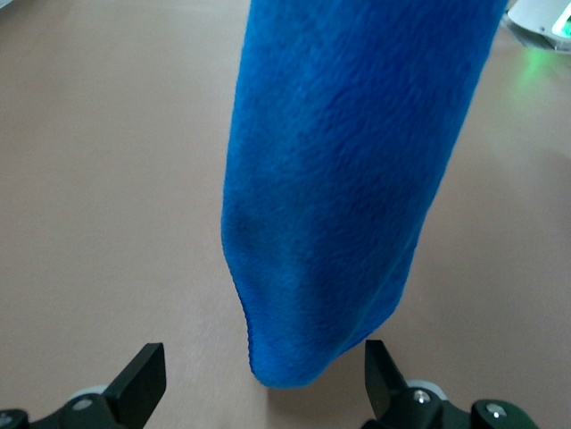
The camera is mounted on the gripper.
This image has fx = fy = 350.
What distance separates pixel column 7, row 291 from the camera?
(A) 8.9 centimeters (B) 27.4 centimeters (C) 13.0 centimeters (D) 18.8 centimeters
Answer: (B) 27.4 centimeters
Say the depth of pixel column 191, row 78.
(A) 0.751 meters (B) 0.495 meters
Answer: (B) 0.495 meters
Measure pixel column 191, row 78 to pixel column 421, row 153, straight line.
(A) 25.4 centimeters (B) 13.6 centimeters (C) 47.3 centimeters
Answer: (C) 47.3 centimeters
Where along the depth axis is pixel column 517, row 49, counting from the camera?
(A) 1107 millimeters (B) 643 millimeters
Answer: (B) 643 millimeters
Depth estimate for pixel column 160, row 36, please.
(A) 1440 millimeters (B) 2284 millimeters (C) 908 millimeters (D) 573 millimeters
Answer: (D) 573 millimeters
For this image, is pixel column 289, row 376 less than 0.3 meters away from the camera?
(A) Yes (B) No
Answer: (A) Yes
